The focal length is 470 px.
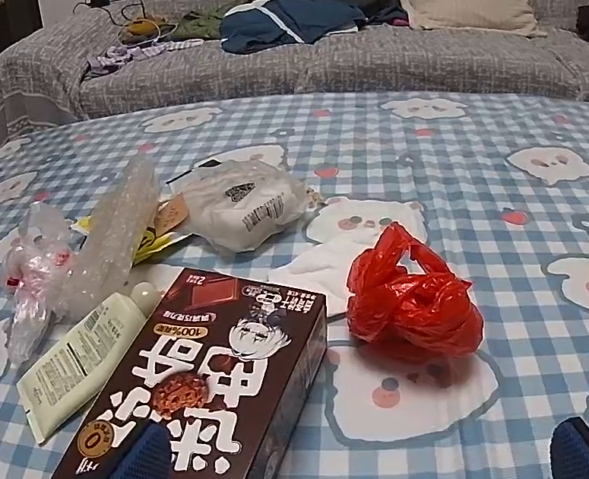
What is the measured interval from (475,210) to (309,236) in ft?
0.475

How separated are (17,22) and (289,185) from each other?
12.807 feet

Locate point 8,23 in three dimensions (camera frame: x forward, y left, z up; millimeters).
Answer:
(3023, 2389, 1811)

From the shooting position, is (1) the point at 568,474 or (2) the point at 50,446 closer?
(1) the point at 568,474

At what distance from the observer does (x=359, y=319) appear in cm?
25.0

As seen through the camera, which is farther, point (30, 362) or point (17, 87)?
point (17, 87)

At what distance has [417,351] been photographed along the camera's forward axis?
0.247m

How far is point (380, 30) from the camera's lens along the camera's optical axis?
120.9cm

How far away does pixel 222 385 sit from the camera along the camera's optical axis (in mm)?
209

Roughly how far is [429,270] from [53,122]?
1226 millimetres

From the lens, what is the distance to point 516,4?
1226 millimetres

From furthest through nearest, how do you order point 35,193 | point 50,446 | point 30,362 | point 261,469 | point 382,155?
point 35,193 > point 382,155 > point 30,362 > point 50,446 > point 261,469

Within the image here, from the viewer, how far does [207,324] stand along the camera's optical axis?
0.241m

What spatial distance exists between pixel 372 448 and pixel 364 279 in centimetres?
9.0

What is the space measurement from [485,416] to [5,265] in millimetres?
342

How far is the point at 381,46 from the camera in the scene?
1055 mm

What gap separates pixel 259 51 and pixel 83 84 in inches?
18.86

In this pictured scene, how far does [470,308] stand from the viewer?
0.749 feet

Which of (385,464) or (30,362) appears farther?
(30,362)

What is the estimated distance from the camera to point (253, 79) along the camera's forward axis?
1.064m

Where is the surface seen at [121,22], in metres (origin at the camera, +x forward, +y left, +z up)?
(1.410, 0.607, 0.746)

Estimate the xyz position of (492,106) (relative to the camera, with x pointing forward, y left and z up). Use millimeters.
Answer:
(586, -264, 190)

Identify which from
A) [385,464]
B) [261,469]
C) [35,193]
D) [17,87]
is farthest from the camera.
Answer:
[17,87]
